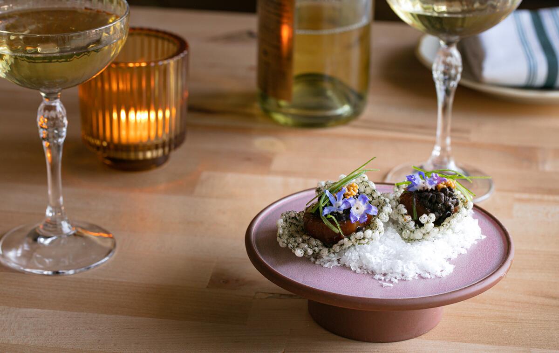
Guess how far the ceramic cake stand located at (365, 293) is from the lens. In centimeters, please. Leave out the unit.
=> 60.1
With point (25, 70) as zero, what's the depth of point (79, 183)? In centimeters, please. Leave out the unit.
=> 16.4
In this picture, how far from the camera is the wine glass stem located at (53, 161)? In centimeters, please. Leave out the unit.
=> 71.8
